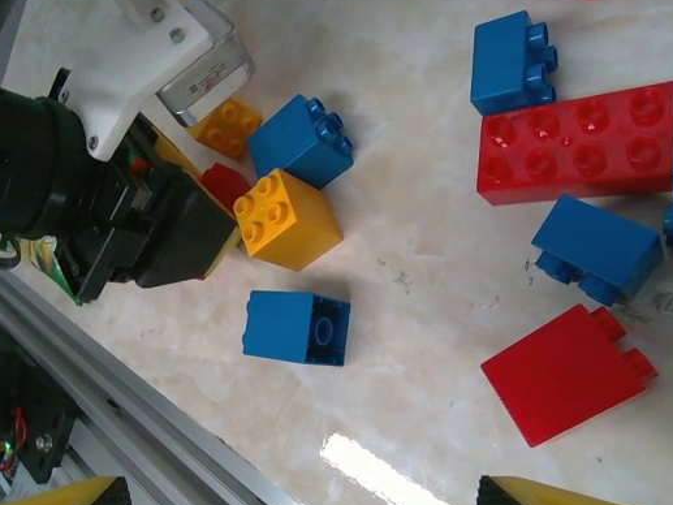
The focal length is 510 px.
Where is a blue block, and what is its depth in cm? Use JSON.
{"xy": [300, 328], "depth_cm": 22.8}
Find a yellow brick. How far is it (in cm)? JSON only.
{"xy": [289, 225], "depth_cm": 23.3}
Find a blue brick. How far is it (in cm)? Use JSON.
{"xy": [303, 141], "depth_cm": 24.2}
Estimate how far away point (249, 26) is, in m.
0.329
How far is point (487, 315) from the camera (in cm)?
21.0
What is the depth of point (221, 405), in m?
0.296
